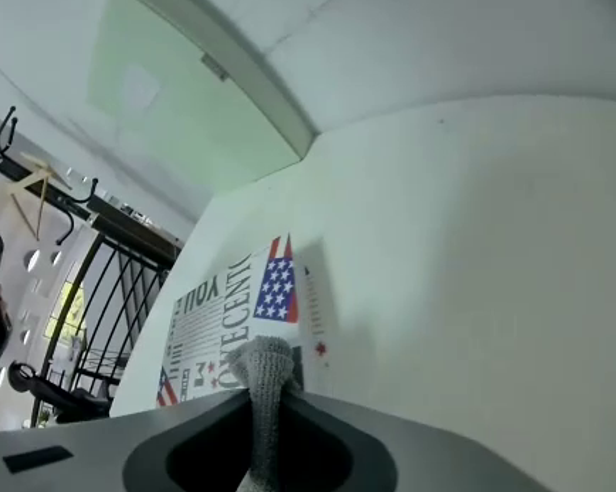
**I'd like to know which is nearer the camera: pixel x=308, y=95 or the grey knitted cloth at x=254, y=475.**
The grey knitted cloth at x=254, y=475.

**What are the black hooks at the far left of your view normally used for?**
They are normally used for hanging things such as coats or bags.

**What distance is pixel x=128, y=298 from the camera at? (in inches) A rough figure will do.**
94 inches.

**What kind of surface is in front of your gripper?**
It is a plain, smooth, whitish surface.

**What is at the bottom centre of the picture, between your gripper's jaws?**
It is a piece of grey, textured fabric that looks like a cloth.

